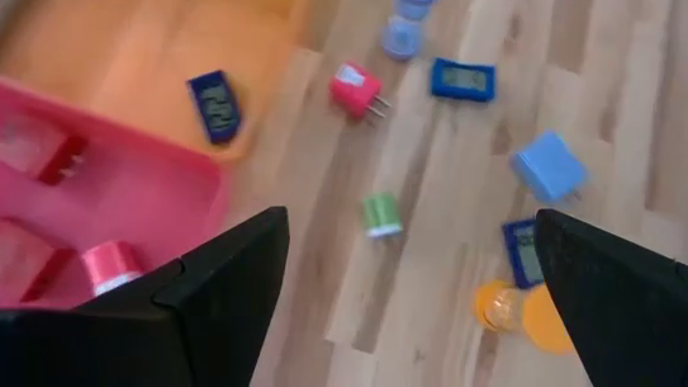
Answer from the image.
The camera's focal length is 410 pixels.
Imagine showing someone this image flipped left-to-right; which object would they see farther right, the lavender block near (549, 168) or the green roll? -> The green roll.
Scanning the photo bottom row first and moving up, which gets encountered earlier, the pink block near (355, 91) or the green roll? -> The green roll.
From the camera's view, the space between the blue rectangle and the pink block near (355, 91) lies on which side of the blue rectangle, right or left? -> Left.
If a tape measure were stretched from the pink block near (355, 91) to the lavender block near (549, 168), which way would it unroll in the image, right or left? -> Right.
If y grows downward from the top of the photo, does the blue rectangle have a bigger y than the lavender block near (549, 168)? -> No.
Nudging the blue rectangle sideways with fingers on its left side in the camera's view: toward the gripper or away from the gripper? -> Away from the gripper.
